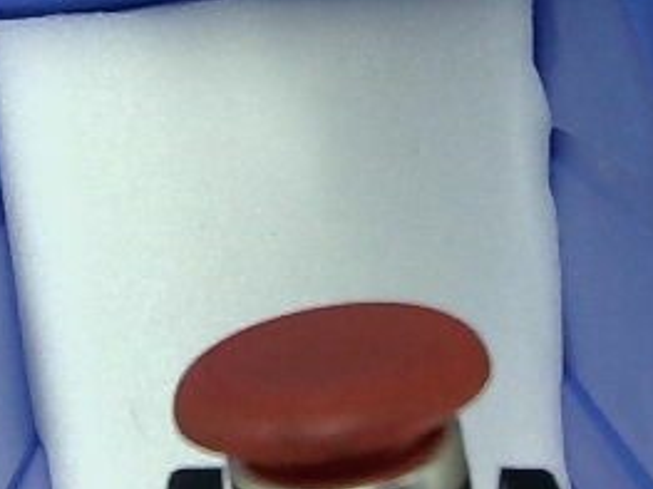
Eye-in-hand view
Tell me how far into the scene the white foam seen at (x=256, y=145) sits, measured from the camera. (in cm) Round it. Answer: 34 cm
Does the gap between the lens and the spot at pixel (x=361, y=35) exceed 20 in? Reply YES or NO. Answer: NO
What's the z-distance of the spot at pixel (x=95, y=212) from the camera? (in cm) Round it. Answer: 34 cm
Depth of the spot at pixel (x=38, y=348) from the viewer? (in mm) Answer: 344 mm
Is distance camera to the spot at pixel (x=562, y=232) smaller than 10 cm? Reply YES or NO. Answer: NO
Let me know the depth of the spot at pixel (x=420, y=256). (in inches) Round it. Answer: 14 in
